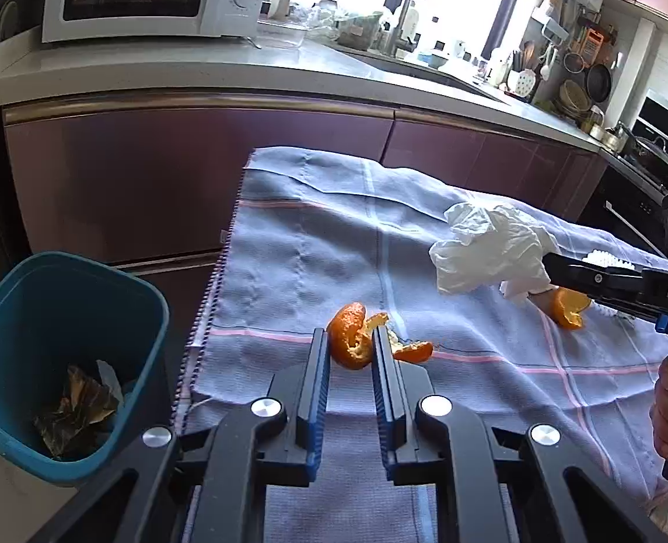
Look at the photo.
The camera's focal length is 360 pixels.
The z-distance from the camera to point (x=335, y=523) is 5.9 in.
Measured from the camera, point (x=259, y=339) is 8.6 in away.
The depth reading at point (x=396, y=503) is 6.4 in.
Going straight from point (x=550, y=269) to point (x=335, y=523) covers 7.5 in.
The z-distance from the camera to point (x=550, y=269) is 7.6 in.
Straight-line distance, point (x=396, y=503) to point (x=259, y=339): 5.0 in.
